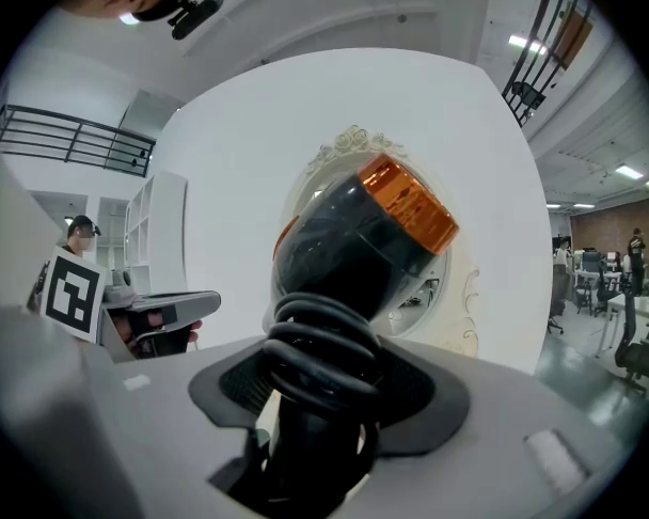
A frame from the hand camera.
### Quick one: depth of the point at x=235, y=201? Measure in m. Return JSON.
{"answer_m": 0.639}

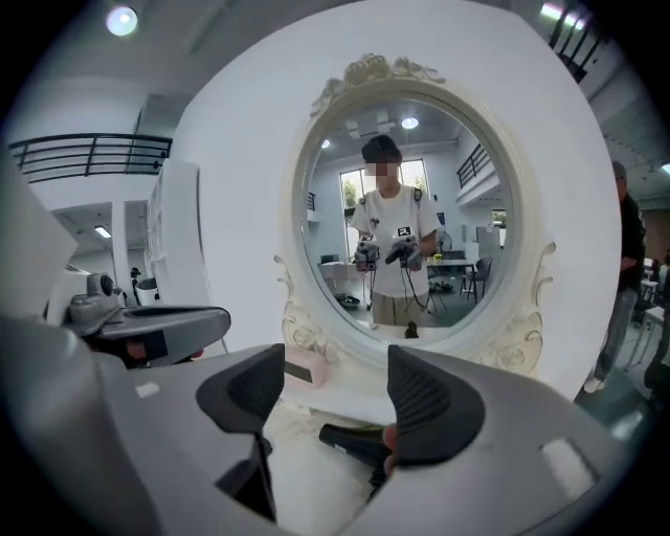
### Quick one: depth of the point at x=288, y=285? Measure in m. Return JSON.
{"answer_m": 0.407}

